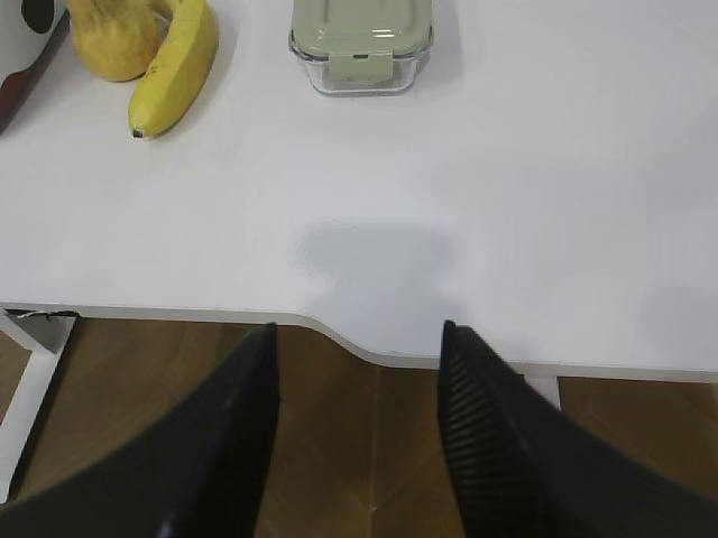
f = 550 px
> Quick one: fingertip distance to the lunch box near (x=361, y=43)?
(A) 65 centimeters (B) 46 centimeters (C) 93 centimeters (D) 32 centimeters
(D)
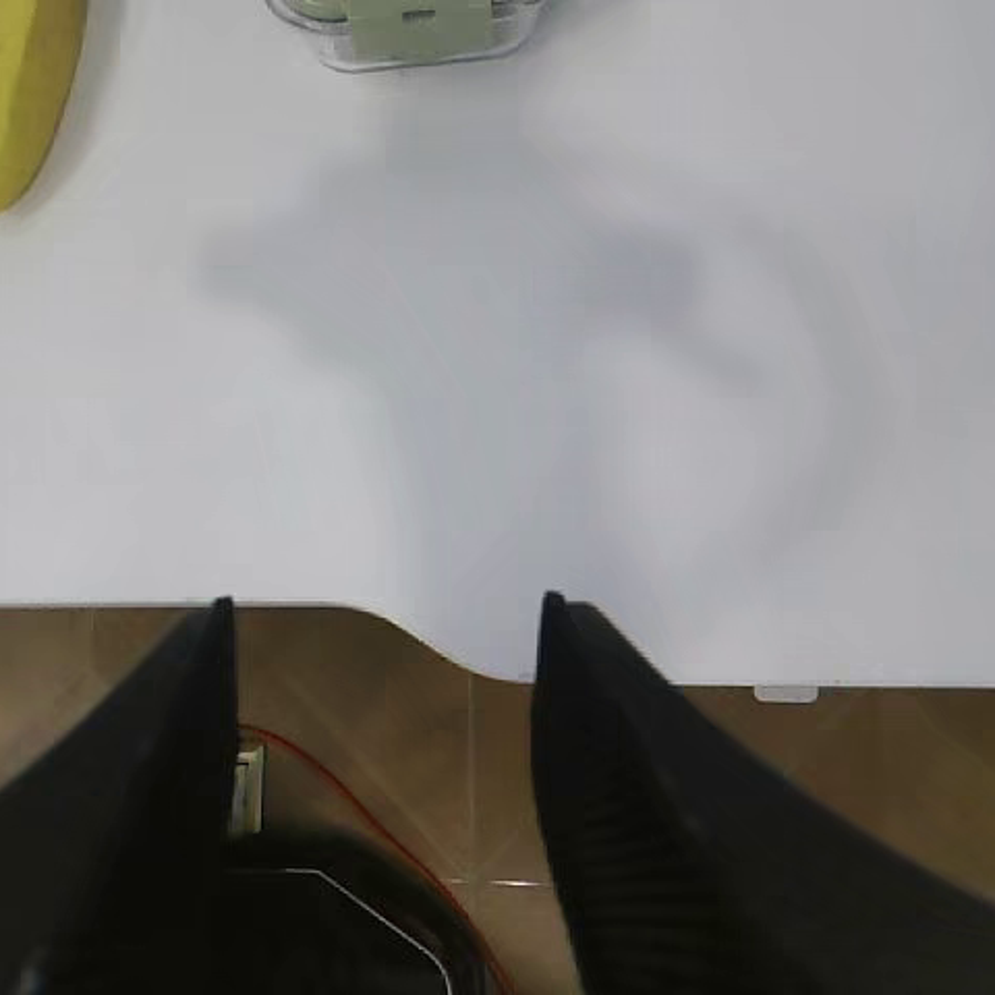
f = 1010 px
> Quick one: fingertip distance to the banana near (x=11, y=106)?
(A) 11 centimeters (B) 18 centimeters (C) 52 centimeters (D) 31 centimeters
(D)
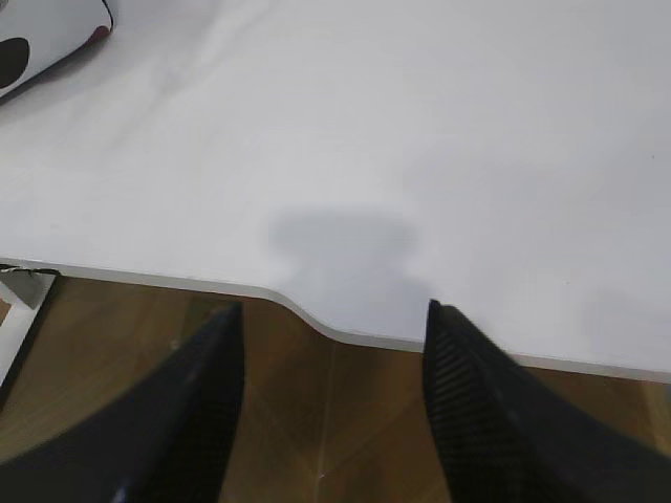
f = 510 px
> Quick one: fingertip distance to the curved notch near (x=305, y=308)?
(A) 10 centimeters (B) 22 centimeters (C) 45 centimeters (D) 93 centimeters
(B)
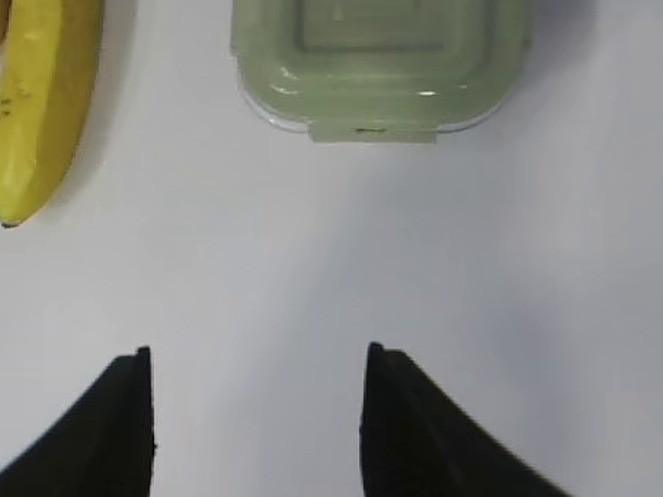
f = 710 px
> Quick one: fingertip distance to the lunch box near (x=383, y=22)?
(A) 68 centimeters (B) 17 centimeters (C) 34 centimeters
(B)
